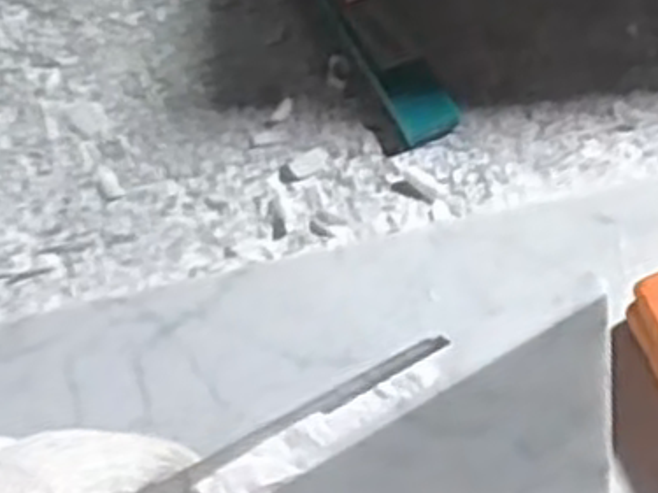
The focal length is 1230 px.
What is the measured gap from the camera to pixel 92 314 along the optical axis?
47.7cm

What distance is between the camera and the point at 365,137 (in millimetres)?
519

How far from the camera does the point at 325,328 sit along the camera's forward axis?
0.468 meters

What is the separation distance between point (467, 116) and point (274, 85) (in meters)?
0.085

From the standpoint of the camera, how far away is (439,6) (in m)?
0.557

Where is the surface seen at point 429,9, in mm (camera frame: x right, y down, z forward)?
(45, -107, 555)

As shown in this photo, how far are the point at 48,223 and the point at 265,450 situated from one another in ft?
0.843

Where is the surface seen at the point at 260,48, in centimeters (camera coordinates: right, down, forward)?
(-3.0, -8.8, 55.3)

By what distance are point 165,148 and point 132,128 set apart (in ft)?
0.062

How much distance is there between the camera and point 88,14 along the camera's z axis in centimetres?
56.7

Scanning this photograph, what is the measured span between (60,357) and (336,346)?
104 mm

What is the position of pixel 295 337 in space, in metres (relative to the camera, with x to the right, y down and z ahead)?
(-0.012, 0.035, 0.466)

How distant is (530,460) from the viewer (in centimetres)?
33.0

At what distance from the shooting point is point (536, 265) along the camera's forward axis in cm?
47.3

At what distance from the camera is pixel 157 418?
0.453m

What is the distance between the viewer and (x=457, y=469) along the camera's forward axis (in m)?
0.313
